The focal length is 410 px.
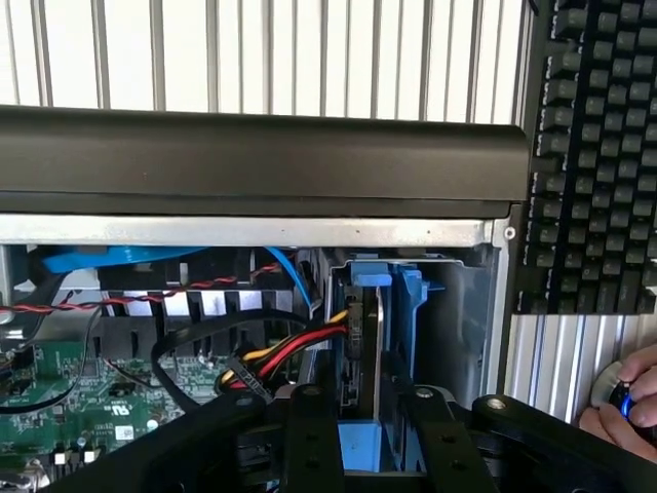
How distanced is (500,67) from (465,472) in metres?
0.33

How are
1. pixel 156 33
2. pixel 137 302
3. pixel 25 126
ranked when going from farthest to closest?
pixel 156 33 → pixel 137 302 → pixel 25 126

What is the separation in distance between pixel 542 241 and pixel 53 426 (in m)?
0.40

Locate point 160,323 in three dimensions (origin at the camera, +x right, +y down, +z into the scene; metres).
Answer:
(-0.096, 0.041, 0.230)

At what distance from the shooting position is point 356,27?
0.31 metres

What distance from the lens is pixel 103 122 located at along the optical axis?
14.2 centimetres

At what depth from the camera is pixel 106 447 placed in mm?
316

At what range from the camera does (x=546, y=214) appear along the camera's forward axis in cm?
30.2

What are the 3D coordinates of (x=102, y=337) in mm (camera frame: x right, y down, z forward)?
(-127, 49, 226)

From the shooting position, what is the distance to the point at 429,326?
24.0 cm

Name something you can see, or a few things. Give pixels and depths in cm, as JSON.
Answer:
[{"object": "disk", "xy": [361, 338], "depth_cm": 18.0}]

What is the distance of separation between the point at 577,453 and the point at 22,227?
0.18 m

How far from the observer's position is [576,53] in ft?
0.94

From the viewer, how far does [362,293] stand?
0.583 feet

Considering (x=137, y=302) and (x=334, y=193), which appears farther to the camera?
(x=137, y=302)

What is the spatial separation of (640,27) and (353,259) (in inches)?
12.02

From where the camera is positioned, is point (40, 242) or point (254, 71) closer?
point (40, 242)

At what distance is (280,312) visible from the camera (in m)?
0.23
